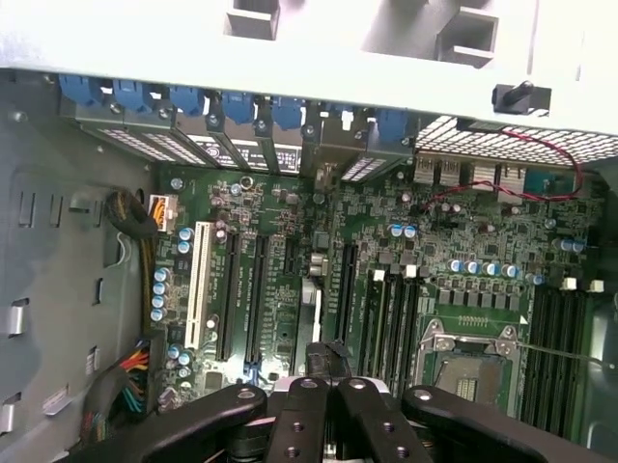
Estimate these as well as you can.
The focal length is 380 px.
Estimate the distance from the camera to point (595,346). Use meters. No need to be exact. Number only.
0.28
Estimate the distance from the camera to point (25,201). Use meters. No need to be exact. Number only.
0.14
Estimate the distance from the camera to point (363,60). Use meters. No need to be exact. Number only.
0.12
Estimate the distance from the camera to point (414,227). Use meters. No need to be exact. Number only.
0.27
Estimate the distance from the camera to point (376,373). Use meters. No need to be exact. Number only.
0.27
Estimate the distance from the camera to point (62,441). Use meters. No need to be exact. Number only.
0.19
